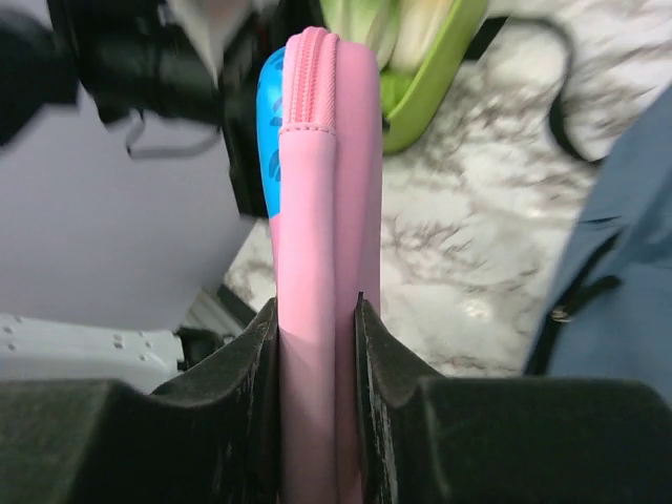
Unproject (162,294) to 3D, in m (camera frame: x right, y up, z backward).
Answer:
(-0.314, -0.071, -0.730)

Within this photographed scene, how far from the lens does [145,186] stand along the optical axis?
65.5 centimetres

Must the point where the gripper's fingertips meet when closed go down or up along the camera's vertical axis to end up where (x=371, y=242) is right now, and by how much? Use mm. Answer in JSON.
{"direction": "up", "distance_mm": 24}

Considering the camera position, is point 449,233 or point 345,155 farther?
point 449,233

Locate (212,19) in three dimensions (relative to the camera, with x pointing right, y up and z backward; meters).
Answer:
(-0.061, 0.114, -0.198)

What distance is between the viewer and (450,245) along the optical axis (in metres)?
0.470

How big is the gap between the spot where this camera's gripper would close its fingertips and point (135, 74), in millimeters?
208

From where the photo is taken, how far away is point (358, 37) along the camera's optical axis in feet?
1.653

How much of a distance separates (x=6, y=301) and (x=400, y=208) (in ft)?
1.909

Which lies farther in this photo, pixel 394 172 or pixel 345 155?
pixel 394 172

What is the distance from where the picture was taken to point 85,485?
33 mm

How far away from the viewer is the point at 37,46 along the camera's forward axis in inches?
9.07

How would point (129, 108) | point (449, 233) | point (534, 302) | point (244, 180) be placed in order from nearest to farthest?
point (244, 180) < point (129, 108) < point (534, 302) < point (449, 233)

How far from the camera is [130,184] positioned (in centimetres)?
64.1

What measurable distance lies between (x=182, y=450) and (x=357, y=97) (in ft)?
0.352

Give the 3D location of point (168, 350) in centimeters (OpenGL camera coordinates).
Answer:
(-18.3, -10.3, -43.9)

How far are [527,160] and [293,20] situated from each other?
30.8 cm

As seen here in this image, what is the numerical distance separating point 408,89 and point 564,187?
0.214 m

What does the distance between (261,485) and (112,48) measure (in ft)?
0.888

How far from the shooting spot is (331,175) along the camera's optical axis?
4.61 inches

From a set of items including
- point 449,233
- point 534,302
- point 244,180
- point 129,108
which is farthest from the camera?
point 449,233

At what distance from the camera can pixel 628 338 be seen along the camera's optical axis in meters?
0.272

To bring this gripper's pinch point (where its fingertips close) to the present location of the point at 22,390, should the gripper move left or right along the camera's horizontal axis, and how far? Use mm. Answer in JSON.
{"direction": "left", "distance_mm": 20}

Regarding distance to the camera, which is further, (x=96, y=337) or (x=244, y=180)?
(x=96, y=337)

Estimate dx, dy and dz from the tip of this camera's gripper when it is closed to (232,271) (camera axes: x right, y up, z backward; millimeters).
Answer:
(-184, -11, -587)

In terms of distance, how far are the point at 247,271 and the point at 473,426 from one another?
0.696 metres

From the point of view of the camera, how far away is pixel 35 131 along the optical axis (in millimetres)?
550
